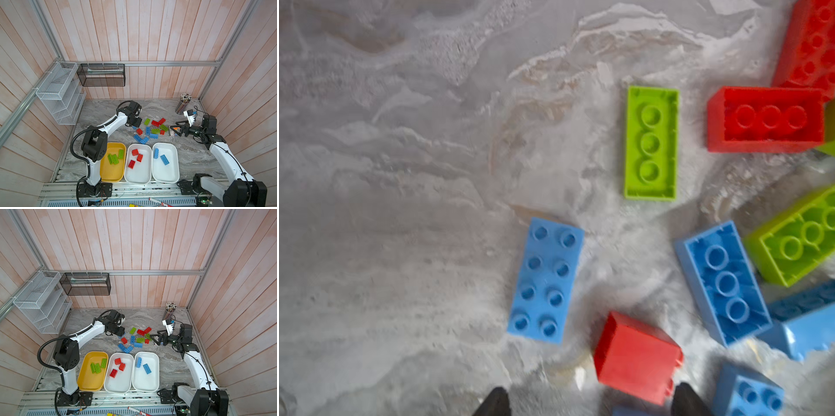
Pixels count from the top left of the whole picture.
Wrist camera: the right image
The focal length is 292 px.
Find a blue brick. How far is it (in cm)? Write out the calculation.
Pixel: (547, 280)
Edges: (517, 275), (573, 287)
Span in the image = sqrt((573 - 517)**2 + (287 - 275)**2) = 57 px
Physical span ~ 3.2 cm
Depth = focal length * physical span / span in the image = 292 * 3.2 / 57 = 16.4 cm
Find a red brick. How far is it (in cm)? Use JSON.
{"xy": [636, 356], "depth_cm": 16.0}
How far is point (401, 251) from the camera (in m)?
0.180
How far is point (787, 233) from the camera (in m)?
0.183
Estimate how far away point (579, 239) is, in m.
0.168
